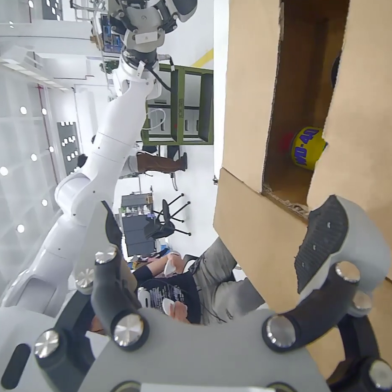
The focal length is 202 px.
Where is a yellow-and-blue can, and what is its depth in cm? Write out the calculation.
Location: (307, 149)
Opposite edges: (298, 165), (316, 128)
Size in pixels = √((316 - 298)² + (165 - 128)²) = 41 px
Actual size ≈ 6.0 cm
Depth = focal length · actual size / size in pixels = 202 · 6.0 / 41 = 29.6 cm
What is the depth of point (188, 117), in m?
1.959
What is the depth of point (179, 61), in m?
2.886
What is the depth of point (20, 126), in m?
4.700
